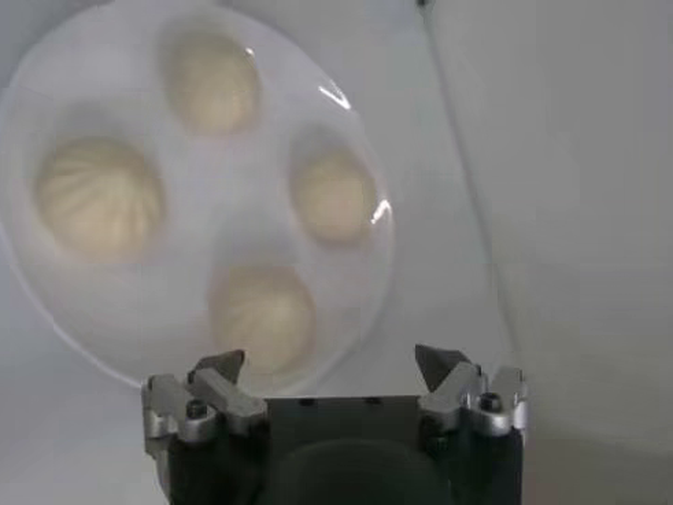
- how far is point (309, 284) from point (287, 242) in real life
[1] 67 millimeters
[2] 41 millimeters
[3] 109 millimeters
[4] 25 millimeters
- 2
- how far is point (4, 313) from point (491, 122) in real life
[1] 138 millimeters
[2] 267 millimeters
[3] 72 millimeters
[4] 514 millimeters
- 4
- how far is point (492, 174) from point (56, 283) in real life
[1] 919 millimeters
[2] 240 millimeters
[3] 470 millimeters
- 3
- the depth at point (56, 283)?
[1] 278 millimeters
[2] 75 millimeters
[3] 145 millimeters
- 1
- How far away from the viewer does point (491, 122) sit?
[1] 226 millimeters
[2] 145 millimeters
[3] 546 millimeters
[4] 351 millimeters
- 3
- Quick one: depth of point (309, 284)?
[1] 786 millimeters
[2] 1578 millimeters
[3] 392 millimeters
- 3
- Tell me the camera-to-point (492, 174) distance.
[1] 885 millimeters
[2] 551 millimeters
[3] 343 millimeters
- 2
